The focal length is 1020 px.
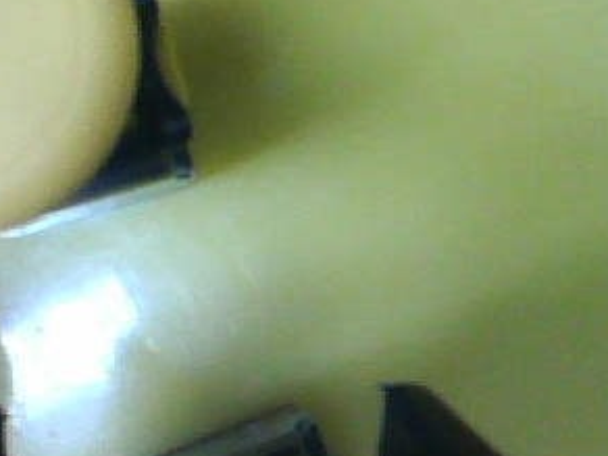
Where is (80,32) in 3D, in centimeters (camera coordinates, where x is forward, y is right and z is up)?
(10.2, -2.3, 2.0)

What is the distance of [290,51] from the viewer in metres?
0.180

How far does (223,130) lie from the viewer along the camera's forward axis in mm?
179

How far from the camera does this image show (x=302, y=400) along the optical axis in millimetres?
177

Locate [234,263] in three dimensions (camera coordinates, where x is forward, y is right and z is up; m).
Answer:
(0.178, -0.012, -0.006)

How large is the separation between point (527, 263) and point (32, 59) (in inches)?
4.09

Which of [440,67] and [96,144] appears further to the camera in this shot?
[440,67]

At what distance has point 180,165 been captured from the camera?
0.154m

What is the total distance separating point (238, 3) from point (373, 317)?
0.196 ft

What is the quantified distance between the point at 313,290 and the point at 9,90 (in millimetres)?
86

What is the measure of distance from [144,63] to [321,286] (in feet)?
0.188

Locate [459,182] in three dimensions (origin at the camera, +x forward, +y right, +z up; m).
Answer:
(0.179, 0.026, 0.008)

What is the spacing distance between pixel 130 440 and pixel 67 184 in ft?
0.270

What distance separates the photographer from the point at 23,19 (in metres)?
0.101

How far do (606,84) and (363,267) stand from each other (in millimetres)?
51

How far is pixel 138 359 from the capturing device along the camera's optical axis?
6.95 inches

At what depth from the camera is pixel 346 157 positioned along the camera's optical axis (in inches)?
7.05

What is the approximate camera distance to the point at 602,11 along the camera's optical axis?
0.181 m

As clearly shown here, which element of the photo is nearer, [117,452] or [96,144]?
[96,144]

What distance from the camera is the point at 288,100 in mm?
179

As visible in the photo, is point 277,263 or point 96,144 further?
point 277,263
